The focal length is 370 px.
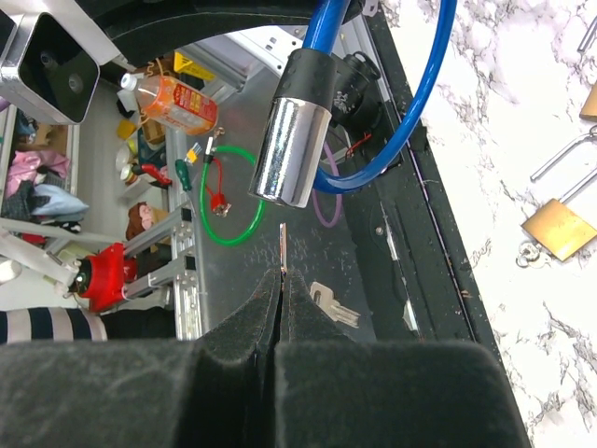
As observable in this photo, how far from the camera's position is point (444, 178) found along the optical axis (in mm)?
495

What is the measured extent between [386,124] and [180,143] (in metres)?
0.570

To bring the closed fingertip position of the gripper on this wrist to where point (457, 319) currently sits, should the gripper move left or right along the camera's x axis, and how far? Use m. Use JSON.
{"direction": "right", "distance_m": 0.201}

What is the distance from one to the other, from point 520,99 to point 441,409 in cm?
52.8

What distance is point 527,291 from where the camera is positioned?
16.25 inches

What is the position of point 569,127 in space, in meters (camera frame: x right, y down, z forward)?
(0.309, -0.113, 0.416)

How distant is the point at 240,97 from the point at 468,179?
537 millimetres

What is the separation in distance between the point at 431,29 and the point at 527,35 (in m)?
0.137

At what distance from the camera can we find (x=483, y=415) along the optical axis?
0.097 feet

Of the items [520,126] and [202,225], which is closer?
[520,126]

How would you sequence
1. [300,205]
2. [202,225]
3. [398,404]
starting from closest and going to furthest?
[398,404] → [300,205] → [202,225]

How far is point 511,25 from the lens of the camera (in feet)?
1.564

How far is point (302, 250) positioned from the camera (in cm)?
62.4

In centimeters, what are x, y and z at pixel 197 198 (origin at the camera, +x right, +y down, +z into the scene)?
(-23.6, -6.3, 83.3)

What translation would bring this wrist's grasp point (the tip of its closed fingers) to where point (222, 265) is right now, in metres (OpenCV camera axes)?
(-0.154, 0.061, 0.597)

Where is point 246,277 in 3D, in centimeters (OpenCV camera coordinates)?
(-10.3, 9.8, 69.5)

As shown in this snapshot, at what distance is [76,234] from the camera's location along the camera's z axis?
181.4 centimetres

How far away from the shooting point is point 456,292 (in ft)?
1.519

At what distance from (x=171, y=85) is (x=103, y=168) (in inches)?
80.03

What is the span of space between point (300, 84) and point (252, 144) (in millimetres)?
638

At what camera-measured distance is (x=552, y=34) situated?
0.445 meters

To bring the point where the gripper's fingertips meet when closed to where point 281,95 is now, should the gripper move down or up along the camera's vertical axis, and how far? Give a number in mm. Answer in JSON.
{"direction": "up", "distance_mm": 68}

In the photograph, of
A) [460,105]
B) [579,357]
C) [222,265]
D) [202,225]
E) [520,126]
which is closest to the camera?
[579,357]

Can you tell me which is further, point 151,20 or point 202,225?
point 202,225

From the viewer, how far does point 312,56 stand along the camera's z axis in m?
0.136

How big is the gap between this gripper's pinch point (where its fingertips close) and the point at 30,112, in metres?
0.159

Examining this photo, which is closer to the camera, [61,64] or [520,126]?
[61,64]
